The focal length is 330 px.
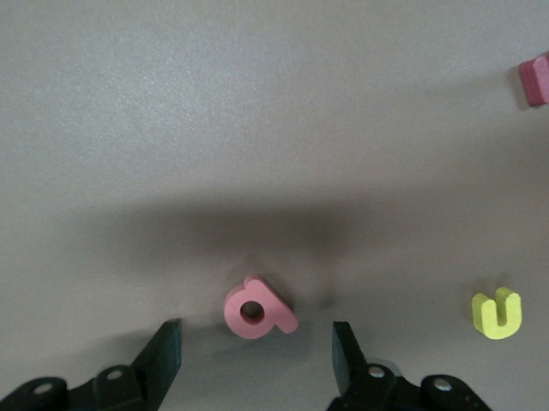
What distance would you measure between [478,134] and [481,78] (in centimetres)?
2.7

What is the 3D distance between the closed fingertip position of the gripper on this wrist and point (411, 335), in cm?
8.0

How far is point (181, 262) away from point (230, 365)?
56mm

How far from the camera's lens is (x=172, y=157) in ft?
0.461

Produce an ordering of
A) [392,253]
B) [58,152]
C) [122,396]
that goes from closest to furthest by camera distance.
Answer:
[122,396] → [58,152] → [392,253]

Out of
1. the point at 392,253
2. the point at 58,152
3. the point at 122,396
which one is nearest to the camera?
the point at 122,396

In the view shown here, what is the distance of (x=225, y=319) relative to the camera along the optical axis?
15.4 centimetres

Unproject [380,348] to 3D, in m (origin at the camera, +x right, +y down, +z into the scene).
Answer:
(0.053, 0.071, 0.169)

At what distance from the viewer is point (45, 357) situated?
0.471ft

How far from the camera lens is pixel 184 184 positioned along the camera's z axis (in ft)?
0.469

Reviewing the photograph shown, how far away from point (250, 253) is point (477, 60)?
140 millimetres

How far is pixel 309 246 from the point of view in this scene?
15.6 cm

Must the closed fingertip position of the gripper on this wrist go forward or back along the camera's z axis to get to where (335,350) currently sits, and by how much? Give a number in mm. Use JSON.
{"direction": "back", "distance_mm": 21}

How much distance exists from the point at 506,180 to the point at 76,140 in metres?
0.201

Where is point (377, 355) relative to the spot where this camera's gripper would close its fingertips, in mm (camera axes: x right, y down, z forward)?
(62, 13, 5)

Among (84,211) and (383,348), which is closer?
(84,211)

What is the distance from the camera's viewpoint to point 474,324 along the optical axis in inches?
6.89

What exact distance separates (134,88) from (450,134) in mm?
144

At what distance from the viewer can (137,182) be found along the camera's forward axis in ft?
0.458

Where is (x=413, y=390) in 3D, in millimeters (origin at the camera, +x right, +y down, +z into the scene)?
(44, 59, 107)

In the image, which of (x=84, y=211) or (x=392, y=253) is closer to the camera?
(x=84, y=211)

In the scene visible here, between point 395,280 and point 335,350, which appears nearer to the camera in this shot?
point 335,350

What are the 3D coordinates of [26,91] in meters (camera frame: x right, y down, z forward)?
(-0.098, -0.046, 0.128)

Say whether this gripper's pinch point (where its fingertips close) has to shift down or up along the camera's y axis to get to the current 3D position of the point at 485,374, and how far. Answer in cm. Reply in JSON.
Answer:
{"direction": "down", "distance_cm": 2.9}

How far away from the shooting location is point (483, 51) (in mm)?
155

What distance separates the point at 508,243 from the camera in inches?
6.78

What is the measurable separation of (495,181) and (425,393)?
0.380 feet
